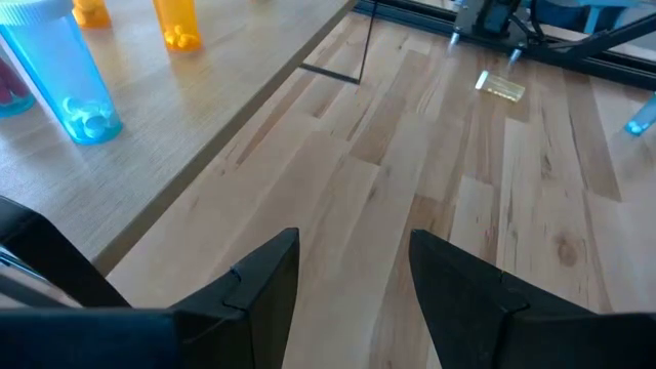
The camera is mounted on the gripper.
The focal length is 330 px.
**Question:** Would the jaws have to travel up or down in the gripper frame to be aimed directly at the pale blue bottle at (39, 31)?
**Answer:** Up

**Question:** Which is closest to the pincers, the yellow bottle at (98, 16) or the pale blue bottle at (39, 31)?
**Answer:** The pale blue bottle

